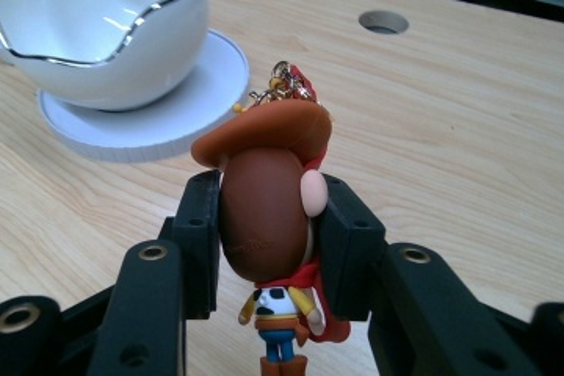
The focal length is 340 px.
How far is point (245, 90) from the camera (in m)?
0.26
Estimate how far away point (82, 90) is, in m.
0.20
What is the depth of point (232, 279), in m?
0.18
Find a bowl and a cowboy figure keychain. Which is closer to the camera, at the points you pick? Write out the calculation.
Bowl: at (110, 68), depth ≈ 19.2 cm
Cowboy figure keychain: at (265, 148), depth ≈ 9.6 cm
Depths: 9.6 < 19.2
Closer: cowboy figure keychain
